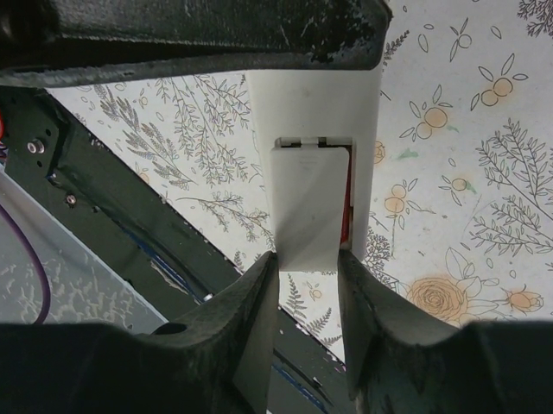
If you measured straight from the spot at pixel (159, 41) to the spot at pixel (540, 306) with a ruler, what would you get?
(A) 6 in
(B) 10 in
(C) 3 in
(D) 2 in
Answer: (B) 10 in
